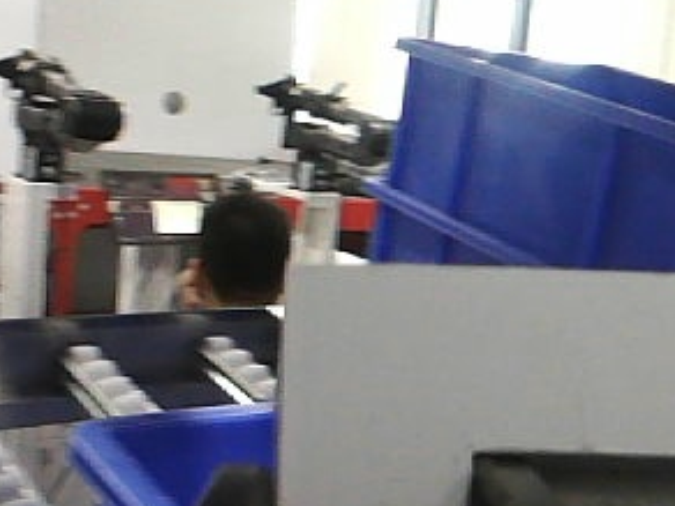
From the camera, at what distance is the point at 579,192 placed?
3.202ft

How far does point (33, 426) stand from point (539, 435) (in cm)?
99.4

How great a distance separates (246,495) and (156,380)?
105.3 cm

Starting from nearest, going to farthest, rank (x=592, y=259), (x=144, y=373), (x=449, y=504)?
(x=449, y=504)
(x=592, y=259)
(x=144, y=373)

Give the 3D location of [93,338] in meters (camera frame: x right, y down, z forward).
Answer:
(-0.237, 0.084, 1.126)

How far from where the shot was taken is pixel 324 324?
12.3 cm

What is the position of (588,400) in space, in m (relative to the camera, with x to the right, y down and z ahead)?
(0.027, 0.016, 0.121)

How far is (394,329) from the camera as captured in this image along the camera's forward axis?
0.403 feet

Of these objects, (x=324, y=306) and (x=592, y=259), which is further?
(x=592, y=259)

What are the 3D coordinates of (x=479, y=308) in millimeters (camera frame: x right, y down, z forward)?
(16, 6, 124)

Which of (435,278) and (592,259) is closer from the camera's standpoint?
(435,278)

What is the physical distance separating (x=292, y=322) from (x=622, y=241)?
2.806 feet

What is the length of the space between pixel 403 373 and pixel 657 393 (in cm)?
2.8

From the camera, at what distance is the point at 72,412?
1080 mm

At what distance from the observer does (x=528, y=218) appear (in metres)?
1.033

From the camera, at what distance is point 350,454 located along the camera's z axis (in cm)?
11.7

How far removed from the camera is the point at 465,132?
110.3 centimetres

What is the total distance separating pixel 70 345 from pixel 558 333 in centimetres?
103.2

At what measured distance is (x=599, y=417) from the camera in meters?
0.121

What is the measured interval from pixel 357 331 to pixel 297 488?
18 mm

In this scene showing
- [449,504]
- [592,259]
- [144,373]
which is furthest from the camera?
[144,373]

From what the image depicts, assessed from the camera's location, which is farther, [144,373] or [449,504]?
[144,373]

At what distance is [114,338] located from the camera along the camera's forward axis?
1137 mm
